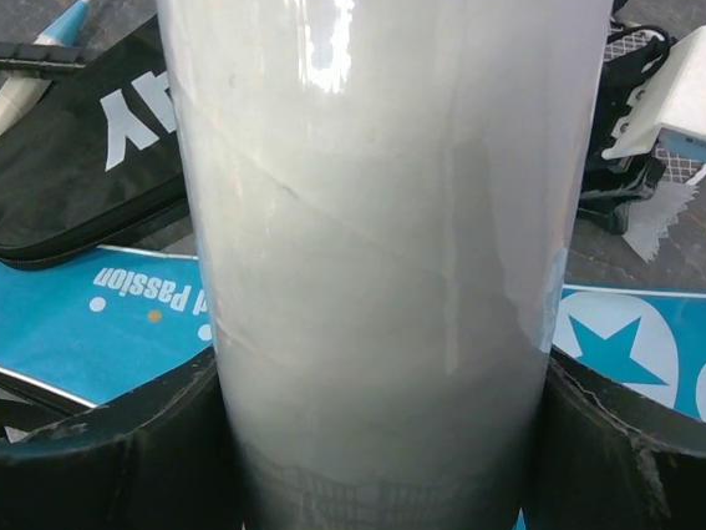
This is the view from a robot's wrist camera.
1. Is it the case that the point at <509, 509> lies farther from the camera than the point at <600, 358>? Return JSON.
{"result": false}
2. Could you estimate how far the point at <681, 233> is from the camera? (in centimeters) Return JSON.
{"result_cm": 40.3}
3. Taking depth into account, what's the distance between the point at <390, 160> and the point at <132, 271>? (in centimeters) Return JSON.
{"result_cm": 36.6}
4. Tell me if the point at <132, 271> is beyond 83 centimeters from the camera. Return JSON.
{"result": false}
